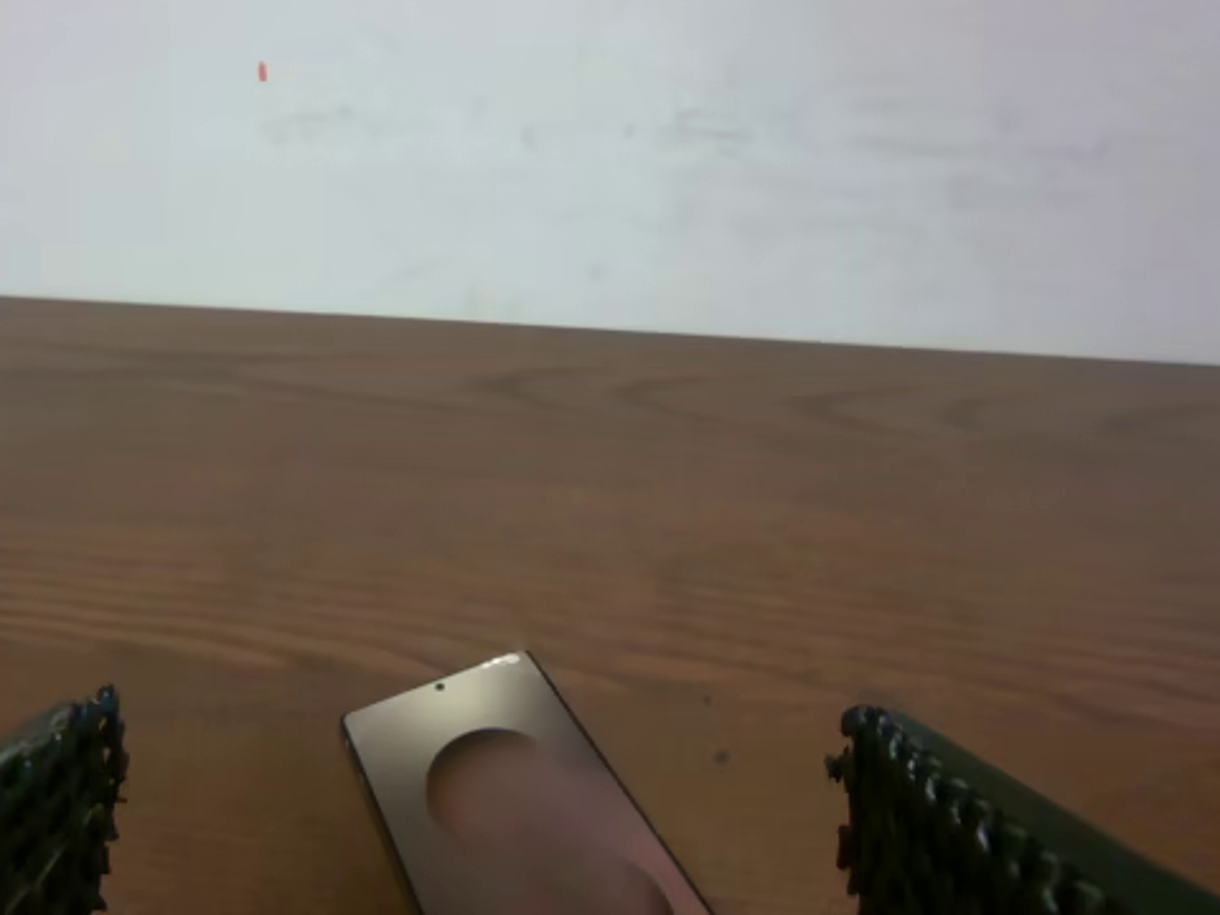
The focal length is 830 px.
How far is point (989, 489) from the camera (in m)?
0.45
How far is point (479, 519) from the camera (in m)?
0.41
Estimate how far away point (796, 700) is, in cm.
31.7
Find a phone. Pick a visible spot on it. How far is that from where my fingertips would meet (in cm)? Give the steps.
Where the fingertips would meet: pixel (494, 751), depth ≈ 9.5 cm
Phone: pixel (514, 829), depth ≈ 25.5 cm
Ahead = object depth − fingertip depth = 25.5 − 9.5 = 16.0 cm
Right of the fingertips ≈ 0.5 cm
Down from the fingertips ≈ 8.1 cm
Distance = √(ahead² + right² + down²) = √(16.0² + 0.5² + 8.1²) = 17.9 cm
